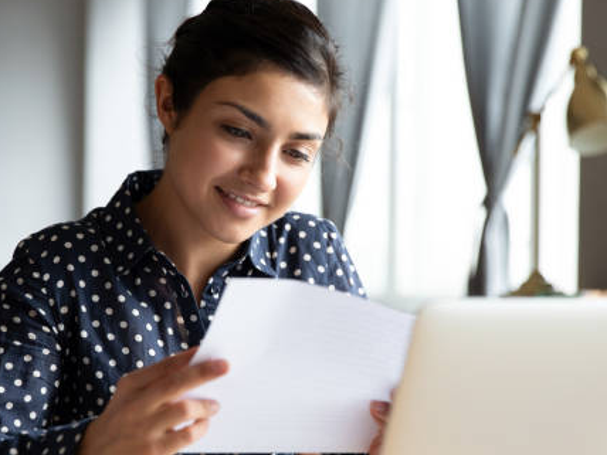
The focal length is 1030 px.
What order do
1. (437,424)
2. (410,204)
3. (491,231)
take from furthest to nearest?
1. (410,204)
2. (491,231)
3. (437,424)

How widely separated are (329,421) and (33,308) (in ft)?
1.29

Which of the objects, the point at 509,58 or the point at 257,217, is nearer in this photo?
the point at 257,217

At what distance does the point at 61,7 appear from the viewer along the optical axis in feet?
21.0

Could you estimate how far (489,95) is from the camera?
3034 mm

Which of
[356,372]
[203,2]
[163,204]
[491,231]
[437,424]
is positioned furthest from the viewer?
[203,2]

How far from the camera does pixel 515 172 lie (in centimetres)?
330

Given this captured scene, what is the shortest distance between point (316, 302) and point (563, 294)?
1489 mm

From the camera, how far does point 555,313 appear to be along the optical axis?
0.70 m

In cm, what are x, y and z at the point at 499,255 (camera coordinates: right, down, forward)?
(56, 8, 297)

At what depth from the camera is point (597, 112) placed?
213 cm

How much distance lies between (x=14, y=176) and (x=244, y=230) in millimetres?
5344

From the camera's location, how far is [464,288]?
3909mm

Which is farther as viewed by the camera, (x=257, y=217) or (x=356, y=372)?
(x=257, y=217)

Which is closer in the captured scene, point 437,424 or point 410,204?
point 437,424

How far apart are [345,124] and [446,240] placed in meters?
0.64

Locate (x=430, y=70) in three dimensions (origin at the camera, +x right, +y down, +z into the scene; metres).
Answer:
(0.49, -0.60, 3.98)

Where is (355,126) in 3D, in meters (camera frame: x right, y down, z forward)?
(0.18, -0.36, 3.67)

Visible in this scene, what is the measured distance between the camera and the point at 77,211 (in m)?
6.44

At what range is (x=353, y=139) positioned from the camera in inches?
145

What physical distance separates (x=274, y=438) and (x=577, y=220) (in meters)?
1.95

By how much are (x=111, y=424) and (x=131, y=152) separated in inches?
215

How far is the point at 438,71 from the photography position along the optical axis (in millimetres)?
3965
